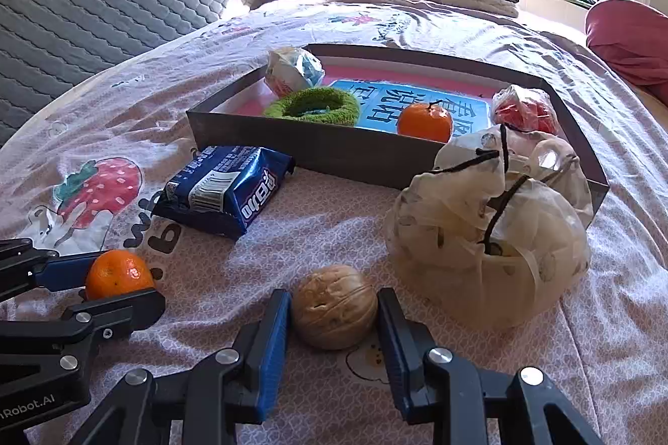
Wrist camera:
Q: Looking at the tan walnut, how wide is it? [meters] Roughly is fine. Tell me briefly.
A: Looks like 0.03 meters.
